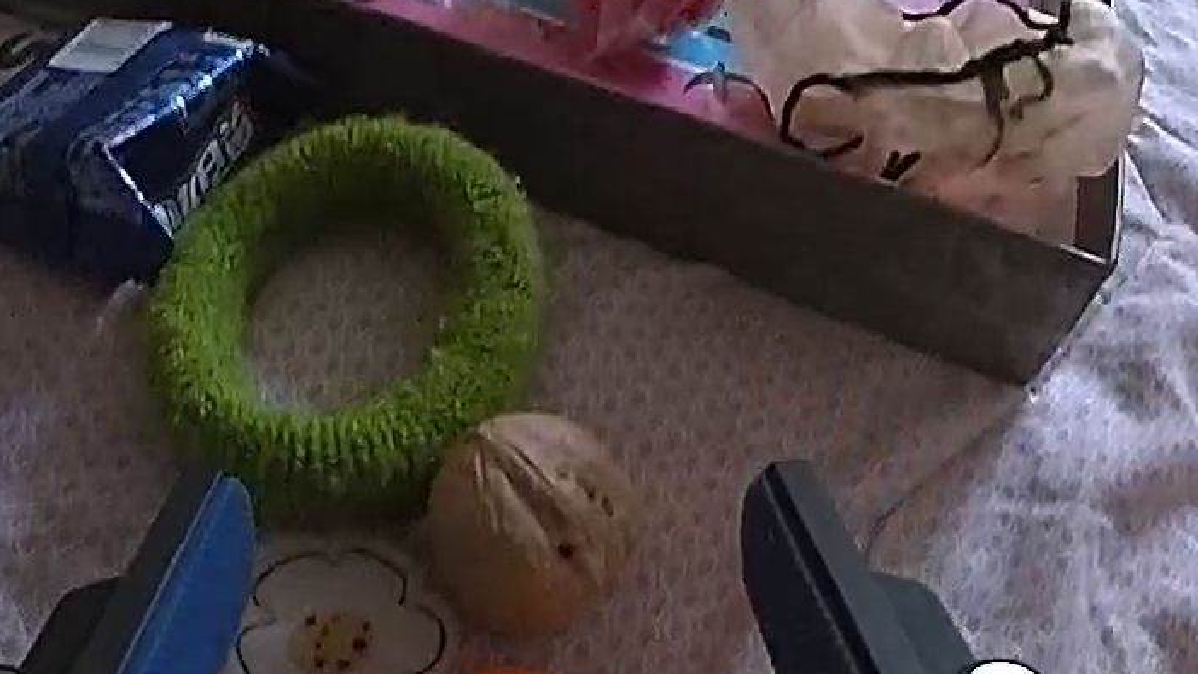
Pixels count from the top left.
(1) Horizontally in the camera view, the space between the blue packet located at <93, 157> and the walnut located at <529, 497> lies on which side of the walnut located at <529, 497>, left or right? Format: JSON
Solution: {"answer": "left"}
(2) Suppose the blue packet located at <93, 157> leans over sideways onto the walnut located at <529, 497>. Which side of the blue packet located at <93, 157> should be propped, right or left, camera's view? Format: JSON
Solution: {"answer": "right"}
